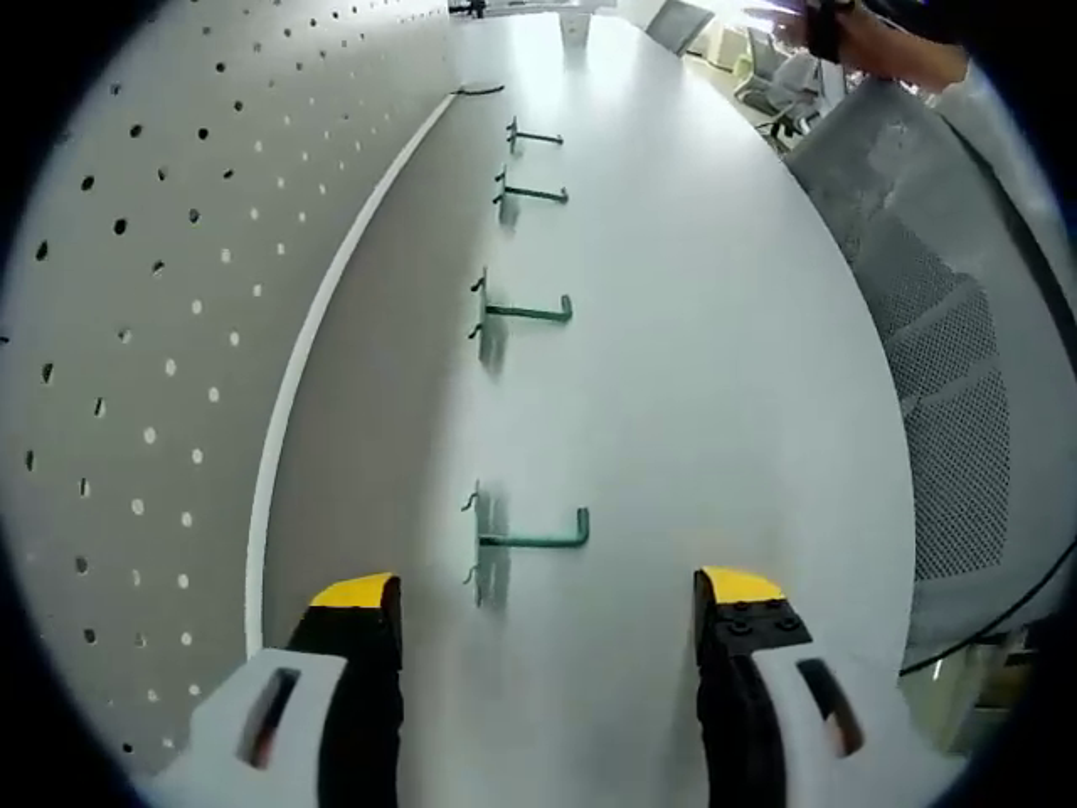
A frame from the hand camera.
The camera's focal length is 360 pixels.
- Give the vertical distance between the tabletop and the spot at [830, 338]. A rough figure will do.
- 0 cm.
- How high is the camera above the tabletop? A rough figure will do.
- 14 cm.
